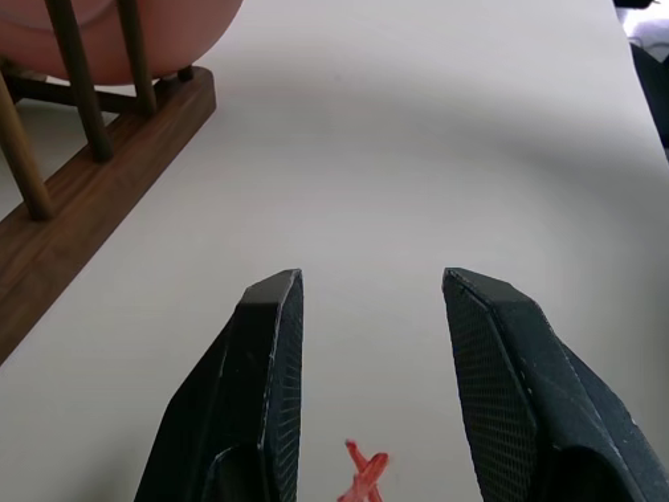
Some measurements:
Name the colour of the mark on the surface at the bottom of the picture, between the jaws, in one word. red
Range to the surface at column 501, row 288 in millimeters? ~83 mm
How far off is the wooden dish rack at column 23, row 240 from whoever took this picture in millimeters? ~170 mm
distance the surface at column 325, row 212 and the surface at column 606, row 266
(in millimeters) ~113 mm
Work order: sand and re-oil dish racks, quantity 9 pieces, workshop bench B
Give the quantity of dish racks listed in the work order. 9 pieces
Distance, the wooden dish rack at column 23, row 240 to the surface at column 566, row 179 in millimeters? ~228 mm
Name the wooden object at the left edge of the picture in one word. rack
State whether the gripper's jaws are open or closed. open
